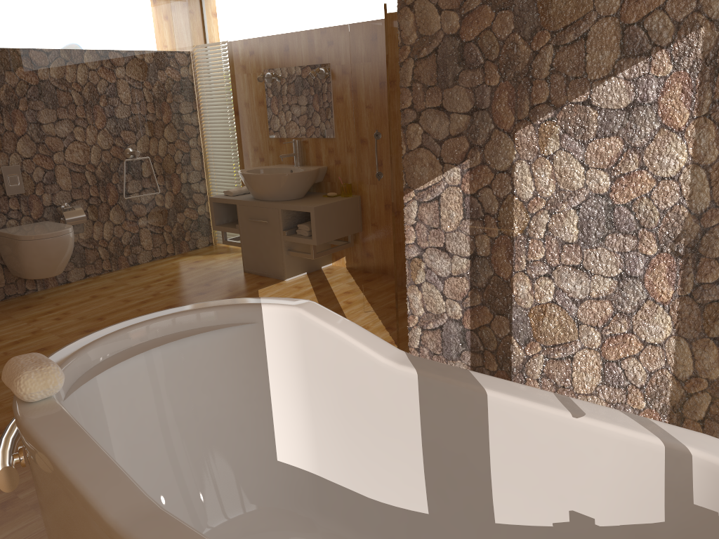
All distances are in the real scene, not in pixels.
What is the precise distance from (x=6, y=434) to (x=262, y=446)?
2.39 ft

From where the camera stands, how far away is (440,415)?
1576mm

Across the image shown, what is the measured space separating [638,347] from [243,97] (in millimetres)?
3839

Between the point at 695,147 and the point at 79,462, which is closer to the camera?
the point at 79,462

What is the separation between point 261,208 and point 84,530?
137 inches

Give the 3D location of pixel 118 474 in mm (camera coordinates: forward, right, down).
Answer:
(1169, -453, 386)

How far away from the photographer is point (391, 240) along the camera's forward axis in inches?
144

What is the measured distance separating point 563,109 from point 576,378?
1.03 meters

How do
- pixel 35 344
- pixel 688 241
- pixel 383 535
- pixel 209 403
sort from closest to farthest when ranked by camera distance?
pixel 383 535, pixel 209 403, pixel 688 241, pixel 35 344

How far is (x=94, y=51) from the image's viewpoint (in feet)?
15.4

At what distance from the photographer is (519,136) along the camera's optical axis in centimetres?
235

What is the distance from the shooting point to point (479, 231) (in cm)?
256

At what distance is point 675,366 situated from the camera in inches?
86.2

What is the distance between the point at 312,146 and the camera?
4739mm

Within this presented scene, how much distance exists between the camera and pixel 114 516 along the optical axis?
1087mm

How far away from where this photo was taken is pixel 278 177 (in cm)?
438

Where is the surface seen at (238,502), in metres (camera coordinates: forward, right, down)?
(1.88, -0.37, 0.71)

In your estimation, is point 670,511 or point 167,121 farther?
point 167,121

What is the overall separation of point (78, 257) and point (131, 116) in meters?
1.20

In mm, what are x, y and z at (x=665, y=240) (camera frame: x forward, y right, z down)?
(2110, 1039, -99)

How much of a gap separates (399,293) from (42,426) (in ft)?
6.13

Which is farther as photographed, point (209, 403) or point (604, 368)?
point (604, 368)

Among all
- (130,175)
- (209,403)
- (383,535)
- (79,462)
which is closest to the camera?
(79,462)
